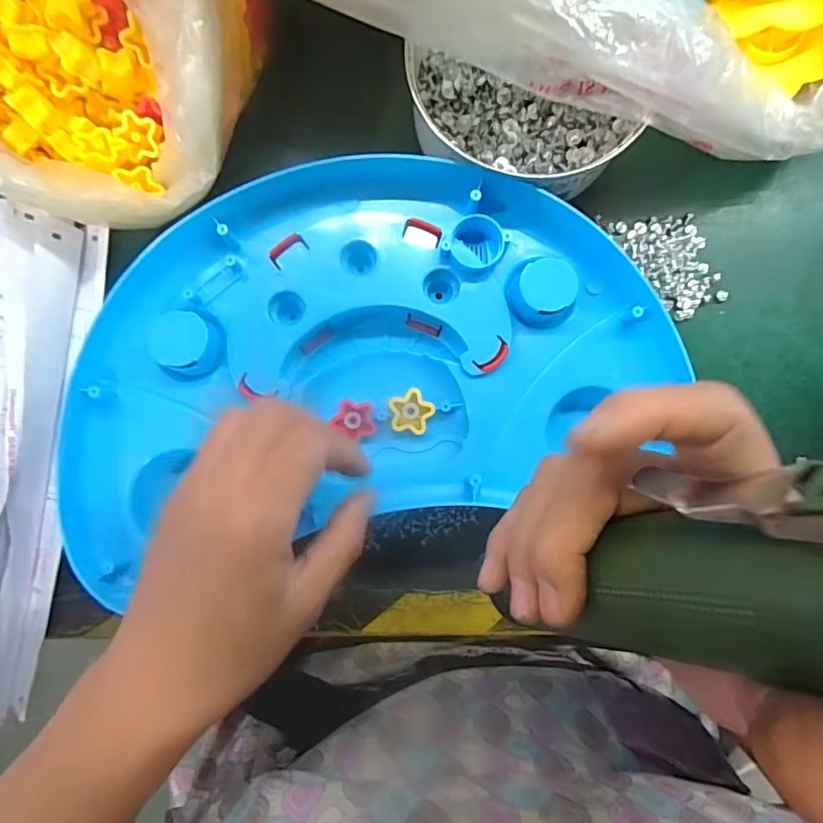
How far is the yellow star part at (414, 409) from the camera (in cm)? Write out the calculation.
Edges: (388, 408), (436, 408)
Physical size ≈ 2.8 cm
Size in pixels = 436 - 388 = 48 px
Focal length ≈ 490 px
Depth = focal length * physical size / size in pixels = 490 * 2.8 / 48 = 28.6 cm
